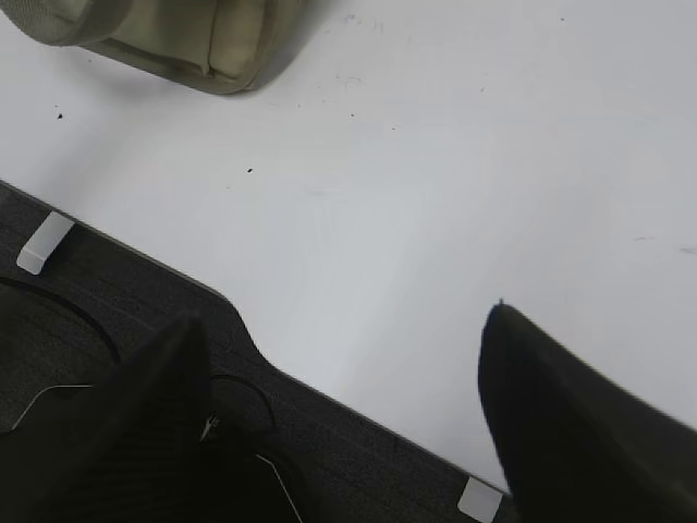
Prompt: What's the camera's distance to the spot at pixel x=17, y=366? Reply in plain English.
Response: The spot at pixel x=17, y=366 sits about 1067 mm away.

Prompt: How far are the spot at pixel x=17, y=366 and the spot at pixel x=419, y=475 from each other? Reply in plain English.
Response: Approximately 805 mm.

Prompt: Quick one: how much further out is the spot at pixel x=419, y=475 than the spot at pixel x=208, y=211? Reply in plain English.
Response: Roughly 571 mm.

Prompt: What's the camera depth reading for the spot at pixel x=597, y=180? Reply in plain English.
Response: Approximately 346 mm.

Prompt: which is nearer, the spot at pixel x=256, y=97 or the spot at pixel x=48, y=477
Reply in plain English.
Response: The spot at pixel x=48, y=477, by the look of it.

